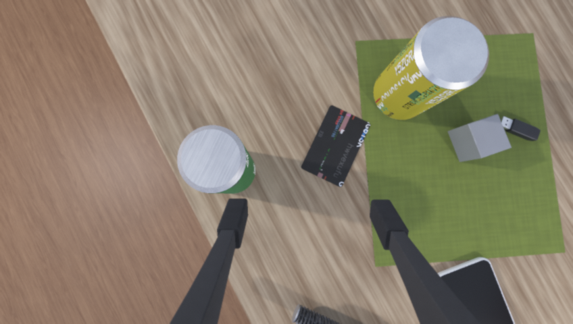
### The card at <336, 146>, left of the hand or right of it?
right

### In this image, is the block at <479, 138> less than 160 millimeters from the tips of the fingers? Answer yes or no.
no

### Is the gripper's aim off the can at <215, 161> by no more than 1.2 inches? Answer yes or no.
no

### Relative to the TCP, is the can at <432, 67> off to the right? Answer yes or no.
yes

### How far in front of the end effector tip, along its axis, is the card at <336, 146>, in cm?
22.2 centimeters

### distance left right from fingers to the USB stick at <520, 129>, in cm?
26.6 centimeters to the right

